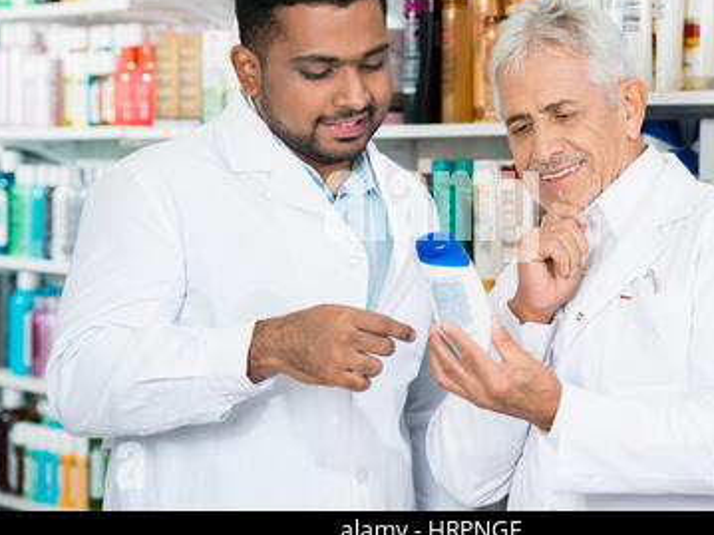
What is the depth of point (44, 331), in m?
3.32
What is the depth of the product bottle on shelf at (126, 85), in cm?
304.3
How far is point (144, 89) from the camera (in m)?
3.01
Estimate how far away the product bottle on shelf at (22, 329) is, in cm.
339.3
